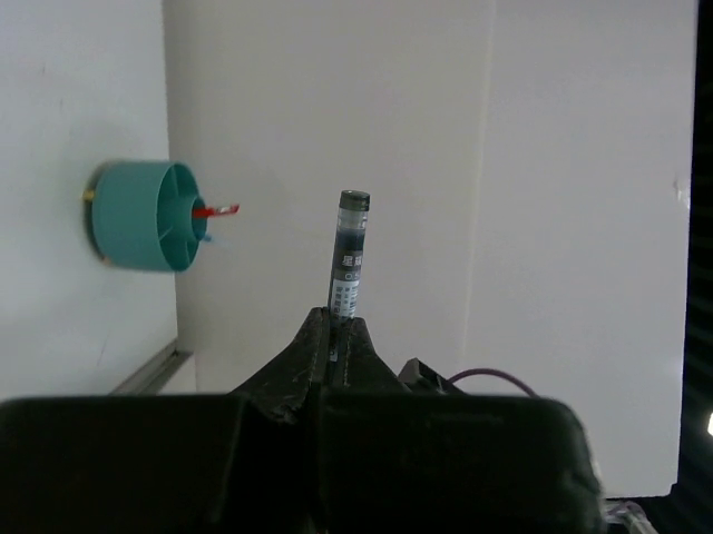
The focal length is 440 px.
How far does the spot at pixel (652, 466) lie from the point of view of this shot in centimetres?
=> 88.3 centimetres
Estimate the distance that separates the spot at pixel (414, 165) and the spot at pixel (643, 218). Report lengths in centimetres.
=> 42.5 centimetres
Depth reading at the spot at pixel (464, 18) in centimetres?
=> 73.6 centimetres
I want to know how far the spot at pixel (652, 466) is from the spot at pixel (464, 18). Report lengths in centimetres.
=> 94.2 centimetres
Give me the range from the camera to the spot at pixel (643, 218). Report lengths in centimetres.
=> 78.4 centimetres
